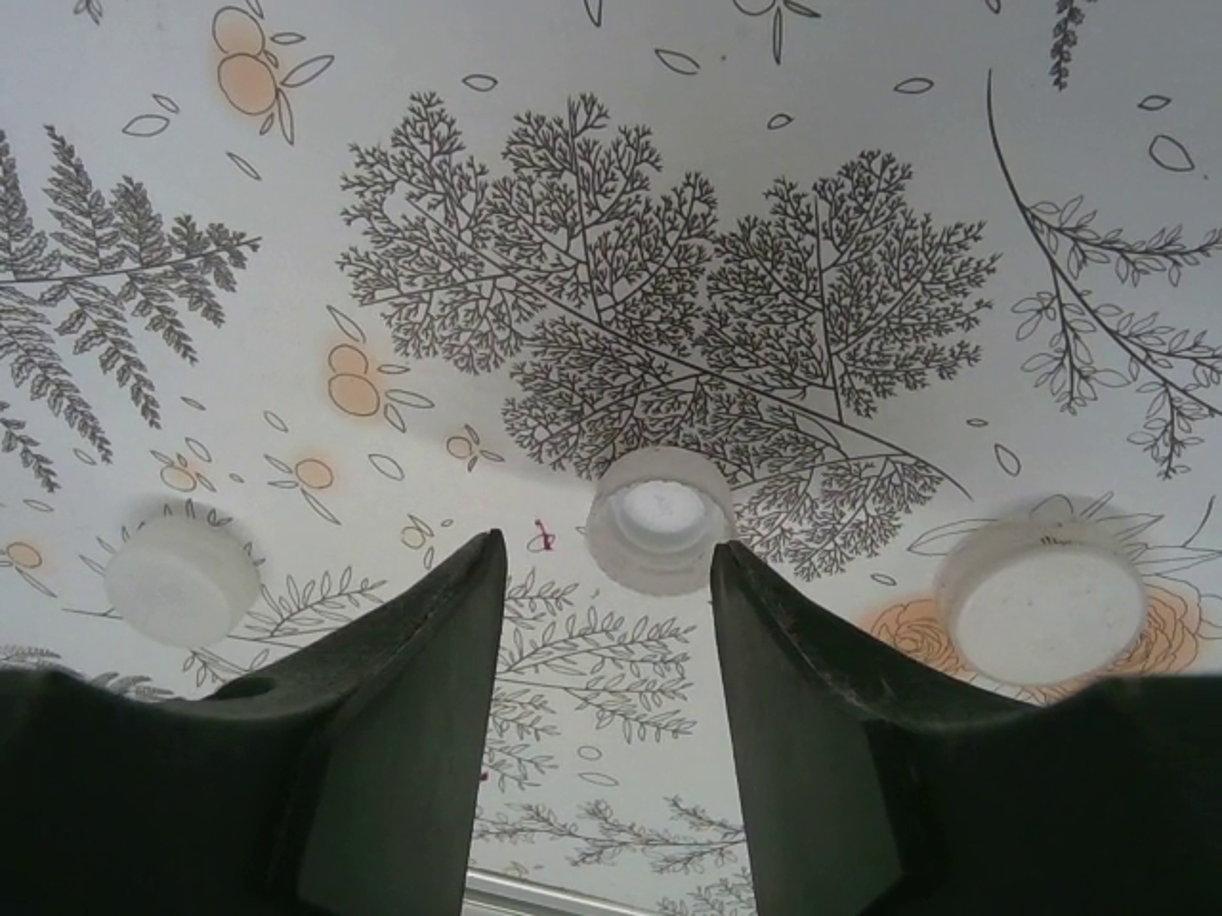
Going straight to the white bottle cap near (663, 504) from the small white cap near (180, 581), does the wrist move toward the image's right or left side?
right

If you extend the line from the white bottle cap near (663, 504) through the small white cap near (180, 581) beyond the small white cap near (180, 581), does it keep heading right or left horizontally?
left

